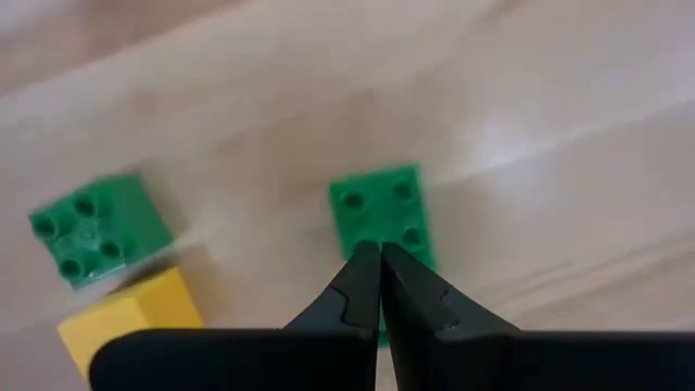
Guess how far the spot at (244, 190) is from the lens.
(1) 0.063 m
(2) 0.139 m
(2) 0.139 m
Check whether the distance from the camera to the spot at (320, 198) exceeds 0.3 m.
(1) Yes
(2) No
(2) No
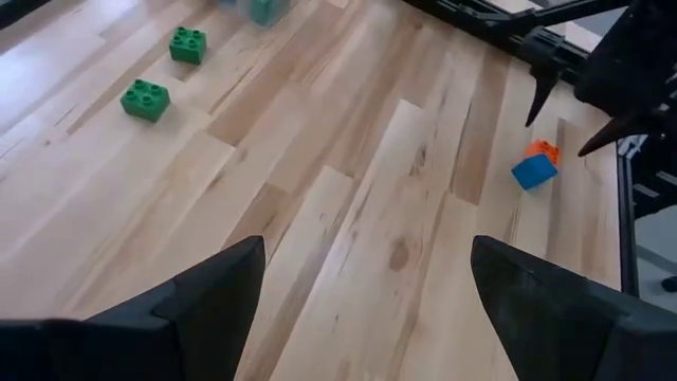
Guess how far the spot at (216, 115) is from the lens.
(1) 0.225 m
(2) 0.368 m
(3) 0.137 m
(2) 0.368 m
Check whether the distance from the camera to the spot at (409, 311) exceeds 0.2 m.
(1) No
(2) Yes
(2) Yes
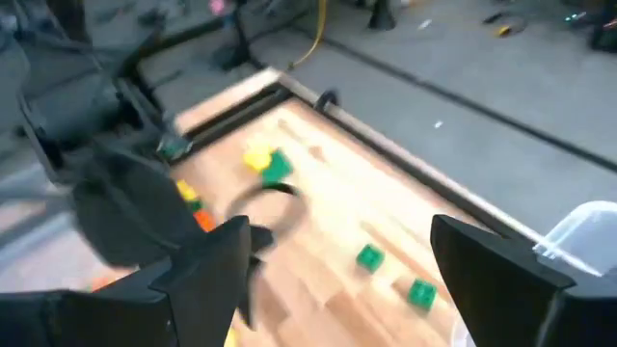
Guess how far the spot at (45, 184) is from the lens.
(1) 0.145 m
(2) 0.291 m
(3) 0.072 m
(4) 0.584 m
(4) 0.584 m
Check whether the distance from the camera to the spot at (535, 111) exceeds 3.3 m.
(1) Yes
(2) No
(2) No
